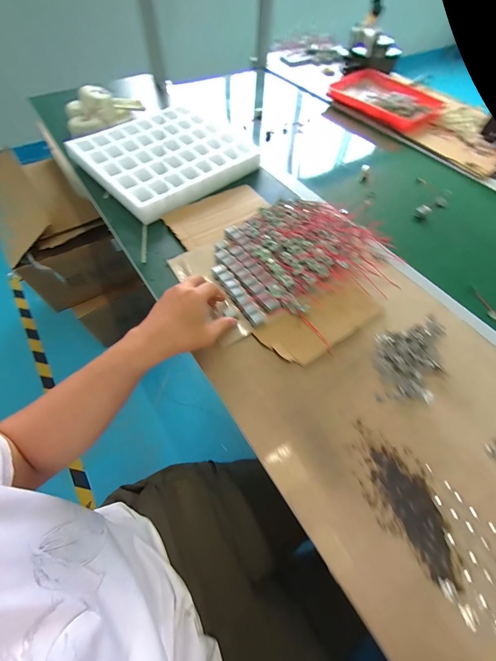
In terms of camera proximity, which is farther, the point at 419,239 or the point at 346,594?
the point at 419,239

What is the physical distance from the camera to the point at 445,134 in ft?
2.427

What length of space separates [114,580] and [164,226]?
1.791 feet

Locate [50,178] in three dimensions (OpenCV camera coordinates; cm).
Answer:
(-76.8, -59.1, 101.7)

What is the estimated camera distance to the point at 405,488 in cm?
31.5

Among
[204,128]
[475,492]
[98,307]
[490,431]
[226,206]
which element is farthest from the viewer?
[98,307]

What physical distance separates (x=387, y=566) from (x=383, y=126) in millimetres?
1037

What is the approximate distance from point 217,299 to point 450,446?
38.1cm

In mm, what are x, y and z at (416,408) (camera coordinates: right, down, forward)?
(234, 108, 364)

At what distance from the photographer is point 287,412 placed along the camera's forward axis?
358 millimetres

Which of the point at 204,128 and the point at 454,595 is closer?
the point at 454,595

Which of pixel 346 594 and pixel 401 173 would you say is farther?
pixel 401 173

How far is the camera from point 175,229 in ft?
1.715

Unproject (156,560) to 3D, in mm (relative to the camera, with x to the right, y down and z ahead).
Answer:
(-122, 307, 350)

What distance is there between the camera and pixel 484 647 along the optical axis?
9.86 inches

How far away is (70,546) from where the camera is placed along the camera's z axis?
0.293 meters

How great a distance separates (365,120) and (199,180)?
623 mm

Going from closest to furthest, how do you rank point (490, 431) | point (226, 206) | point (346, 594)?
point (346, 594), point (490, 431), point (226, 206)

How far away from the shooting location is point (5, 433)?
32.6cm

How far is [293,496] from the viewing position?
12.29 inches

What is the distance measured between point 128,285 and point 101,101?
59.8 centimetres

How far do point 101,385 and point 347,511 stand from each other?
1.119ft

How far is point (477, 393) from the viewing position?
37.2 centimetres
